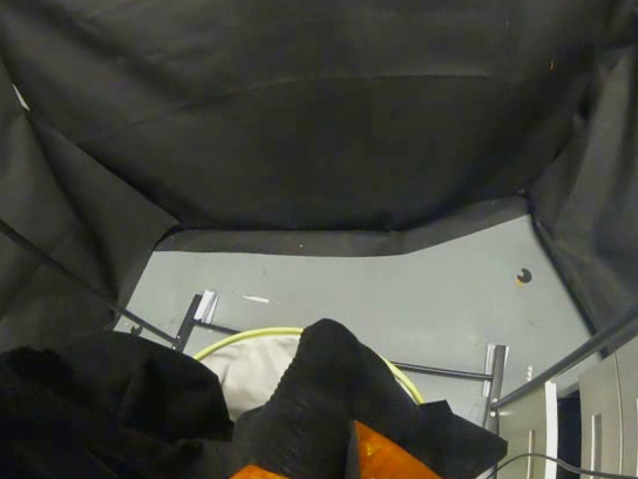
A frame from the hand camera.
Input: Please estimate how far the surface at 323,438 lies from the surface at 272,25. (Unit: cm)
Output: 74.3 cm
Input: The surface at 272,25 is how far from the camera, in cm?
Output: 60.8 cm
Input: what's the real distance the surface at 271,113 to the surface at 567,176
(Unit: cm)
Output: 78.6 cm
